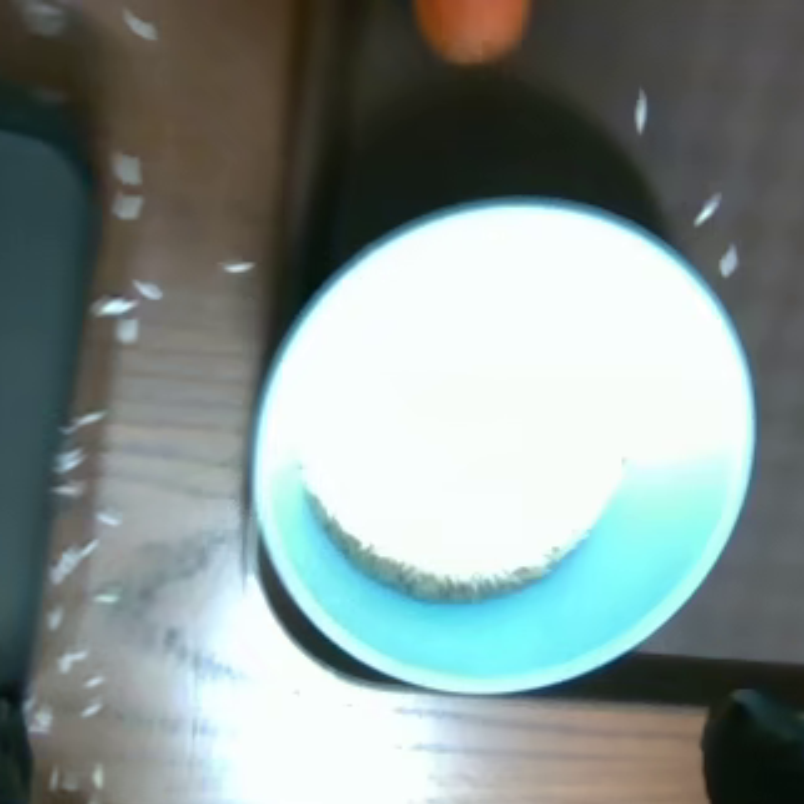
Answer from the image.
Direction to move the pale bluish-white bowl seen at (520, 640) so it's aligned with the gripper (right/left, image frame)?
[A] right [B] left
B
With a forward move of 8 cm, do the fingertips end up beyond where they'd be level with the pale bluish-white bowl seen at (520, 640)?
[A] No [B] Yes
A
